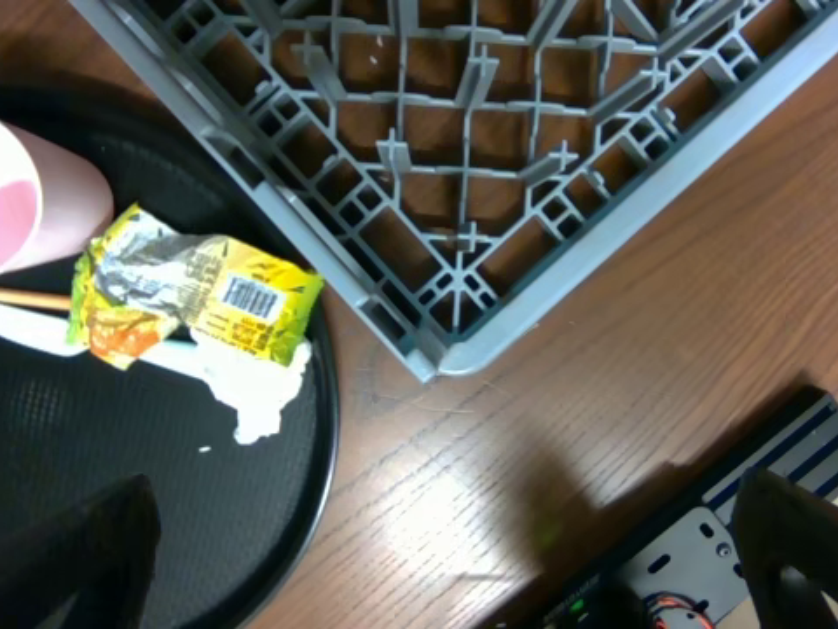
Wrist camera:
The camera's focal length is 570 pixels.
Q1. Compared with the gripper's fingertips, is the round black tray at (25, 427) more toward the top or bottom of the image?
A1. Top

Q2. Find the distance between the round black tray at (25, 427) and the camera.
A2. ~33.7 cm

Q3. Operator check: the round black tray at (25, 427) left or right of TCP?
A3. Left

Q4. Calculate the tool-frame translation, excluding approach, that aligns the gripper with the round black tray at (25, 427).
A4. 25.4 cm left / 13.2 cm down

